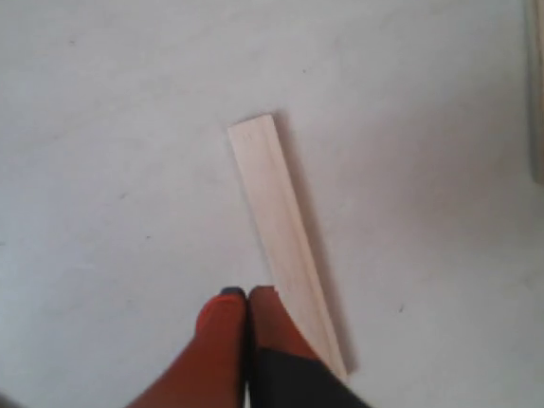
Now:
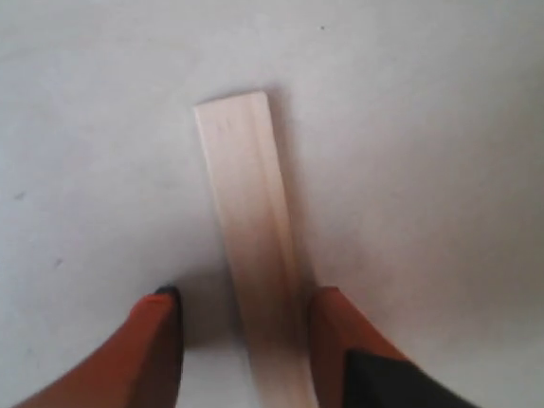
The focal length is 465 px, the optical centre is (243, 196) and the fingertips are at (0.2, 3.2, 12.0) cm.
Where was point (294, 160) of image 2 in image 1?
[295, 158]
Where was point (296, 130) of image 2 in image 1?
[294, 137]
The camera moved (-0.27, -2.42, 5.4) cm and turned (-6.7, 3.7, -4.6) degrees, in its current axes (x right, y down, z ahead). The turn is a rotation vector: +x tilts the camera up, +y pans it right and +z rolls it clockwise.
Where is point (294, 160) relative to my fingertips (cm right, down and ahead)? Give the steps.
In image 1: (295, 158)
Lens distortion: small
Without the rotation = (295, 158) rotated by (6.7, -3.7, 4.6) degrees = (270, 106)
Parallax in y = 106 − 160 = -54 px
Pixels from centre = 106 − 196 = -90 px
Depth = (focal length × move down − pixels from centre × move ahead) / parallax = (465 × (-2.42) − (-90) × 5.4) / (-54) = (-1125.3 − (-486)) / (-54) = -639.3 / (-54) = 11.8 cm
Right of the camera = (x − centre x) × depth / focal length = (294 − 243) × 11.8 / 465 = 1.3 cm
Down from the camera = (y − centre y) × depth / focal length = (160 − 196) × 11.8 / 465 = -0.9 cm
From the fingertips = (right, down, depth) − fingertips = (1.3, -0.9, 11.8) − (0.2, 3.2, 12.0) = (1.1, -4.1, -0.2) cm
Between the fingers? no
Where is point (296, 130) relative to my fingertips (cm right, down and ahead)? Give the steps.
In image 1: (294, 137)
Lens distortion: small
Without the rotation = (294, 137) rotated by (6.7, -3.7, 4.6) degrees = (271, 84)
Parallax in y = 84 − 130 = -46 px
Pixels from centre = 84 − 196 = -112 px
Depth = (focal length × move down − pixels from centre × move ahead) / parallax = (465 × (-2.42) − (-112) × 5.4) / (-46) = (-1125.3 − (-604.8)) / (-46) = -520.5 / (-46) = 11.3 cm
Right of the camera = (x − centre x) × depth / focal length = (296 − 243) × 11.3 / 465 = 1.3 cm
Down from the camera = (y − centre y) × depth / focal length = (130 − 196) × 11.3 / 465 = -1.6 cm
From the fingertips = (right, down, depth) − fingertips = (1.3, -1.6, 11.3) − (0.2, 3.2, 12.0) = (1.1, -4.8, -0.7) cm
Between the fingers? no
